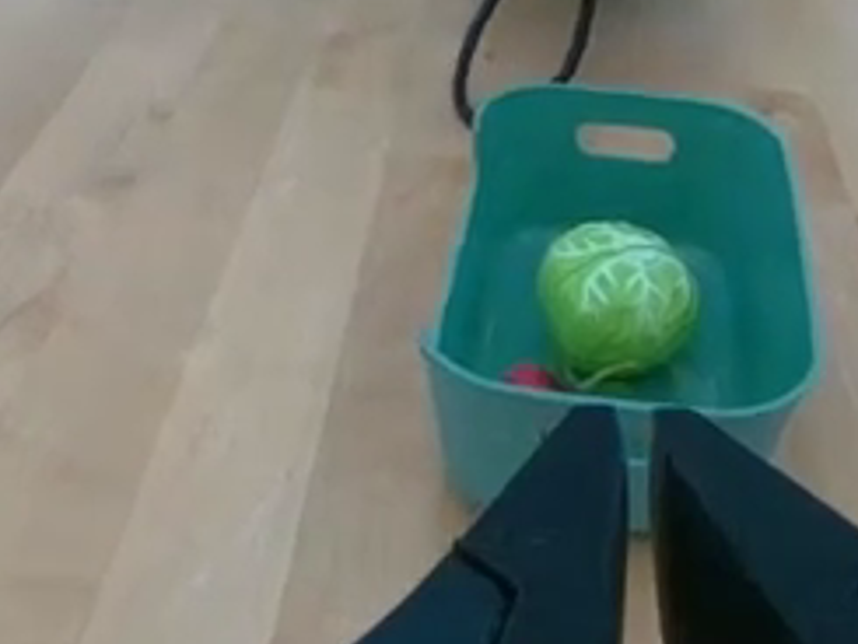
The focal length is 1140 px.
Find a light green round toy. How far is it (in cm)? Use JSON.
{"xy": [614, 274], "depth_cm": 33.2}
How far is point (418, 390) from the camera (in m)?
0.347
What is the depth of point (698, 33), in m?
0.559
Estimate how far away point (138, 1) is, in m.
0.545
